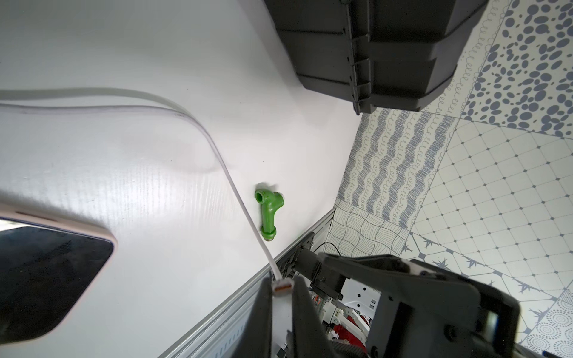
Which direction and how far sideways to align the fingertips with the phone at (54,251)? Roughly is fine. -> 145 millimeters left.
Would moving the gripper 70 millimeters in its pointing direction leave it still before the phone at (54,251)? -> No.
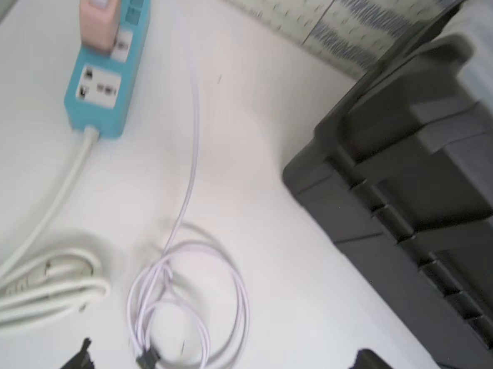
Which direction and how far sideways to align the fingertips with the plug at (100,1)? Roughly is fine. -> 99 millimeters left.
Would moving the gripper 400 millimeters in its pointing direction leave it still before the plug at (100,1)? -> No.
